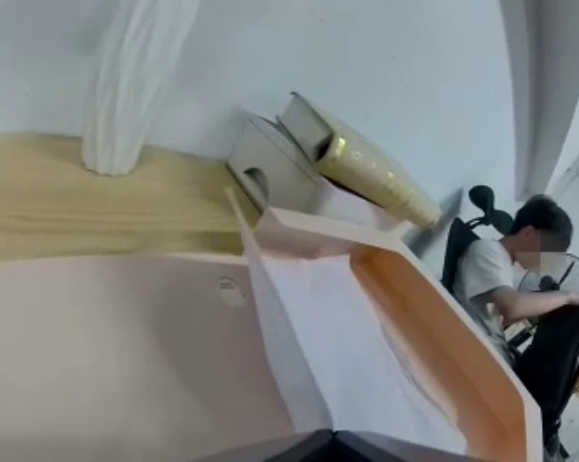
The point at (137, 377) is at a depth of 0.122 m.
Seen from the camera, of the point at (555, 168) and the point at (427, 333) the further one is the point at (555, 168).
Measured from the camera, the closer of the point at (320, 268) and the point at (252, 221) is the point at (320, 268).
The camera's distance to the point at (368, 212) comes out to 0.329 m.
